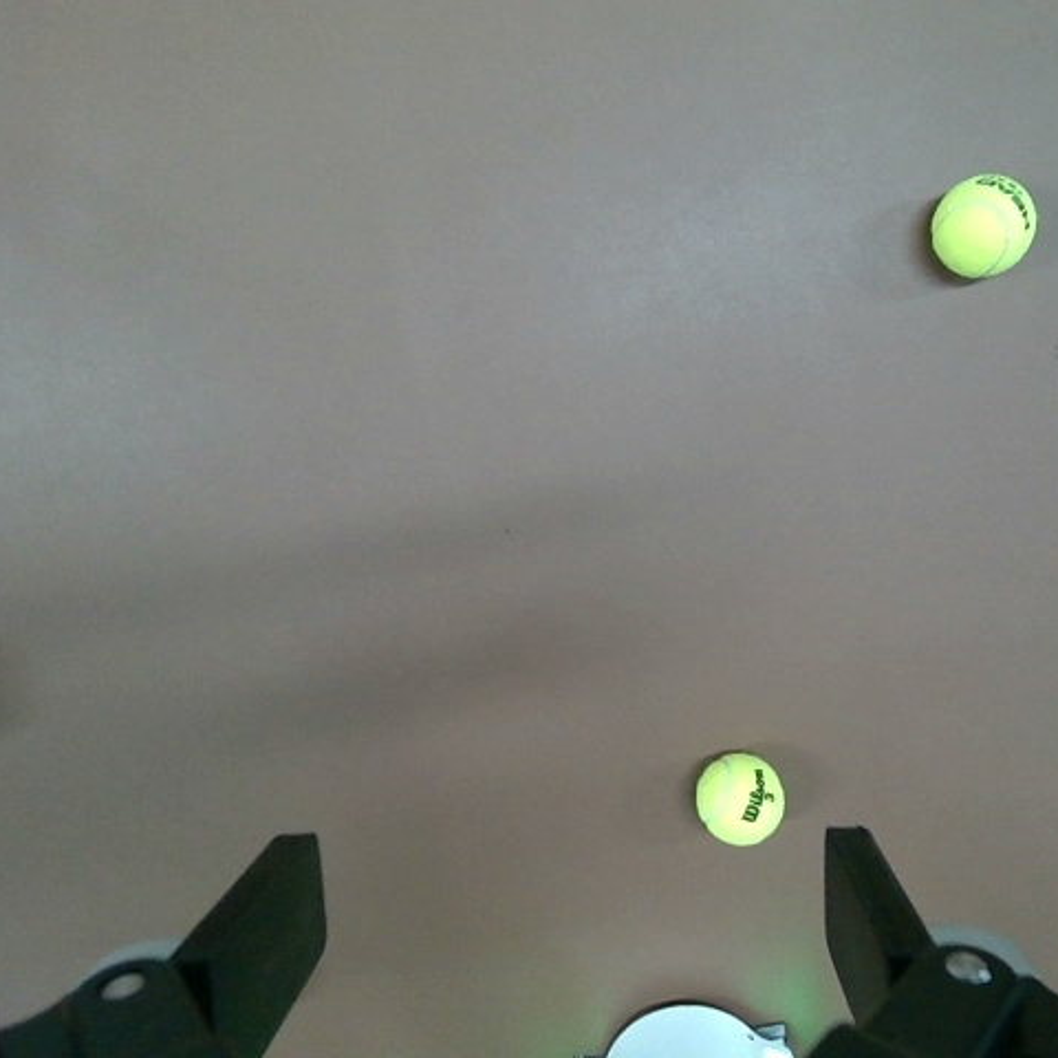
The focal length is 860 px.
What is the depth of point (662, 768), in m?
0.693
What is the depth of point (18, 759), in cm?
68.0
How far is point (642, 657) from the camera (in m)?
0.673
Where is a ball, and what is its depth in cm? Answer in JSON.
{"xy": [986, 219], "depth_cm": 55.6}
